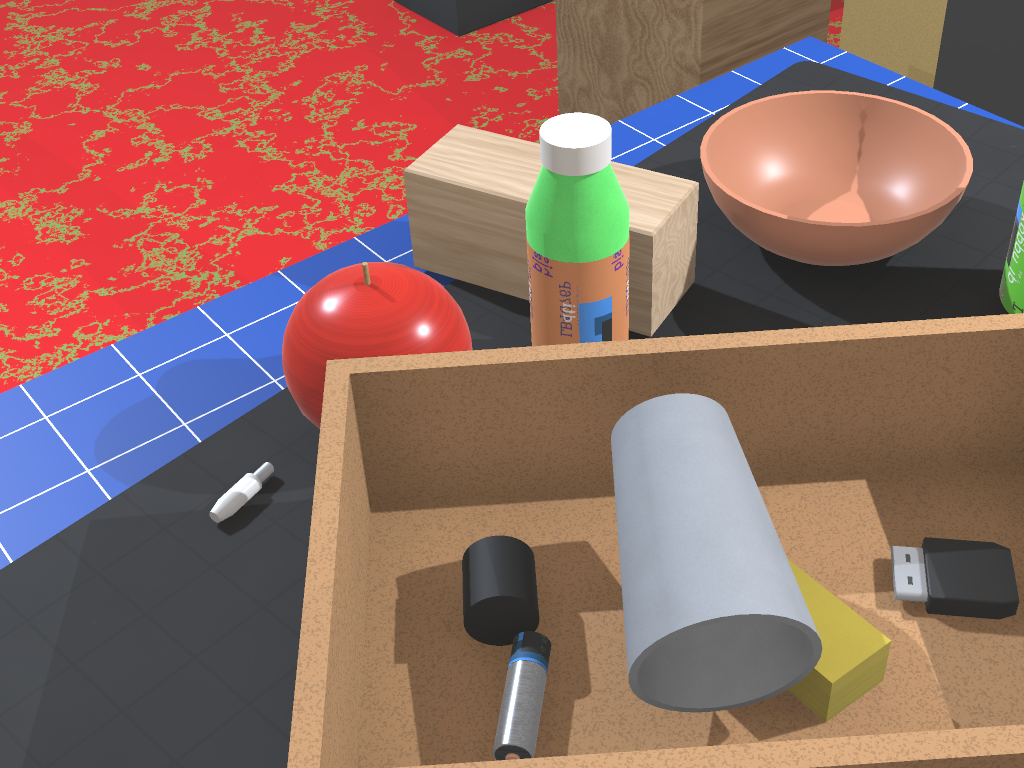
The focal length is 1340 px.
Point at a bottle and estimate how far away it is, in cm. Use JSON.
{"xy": [577, 236], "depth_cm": 56.5}
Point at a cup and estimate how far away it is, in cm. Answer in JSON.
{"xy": [702, 565], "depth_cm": 43.7}
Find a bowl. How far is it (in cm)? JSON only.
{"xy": [834, 174], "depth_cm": 74.2}
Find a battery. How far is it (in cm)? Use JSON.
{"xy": [522, 697], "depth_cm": 47.1}
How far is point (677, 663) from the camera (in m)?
0.476
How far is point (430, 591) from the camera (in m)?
0.530
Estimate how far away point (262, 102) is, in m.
2.651
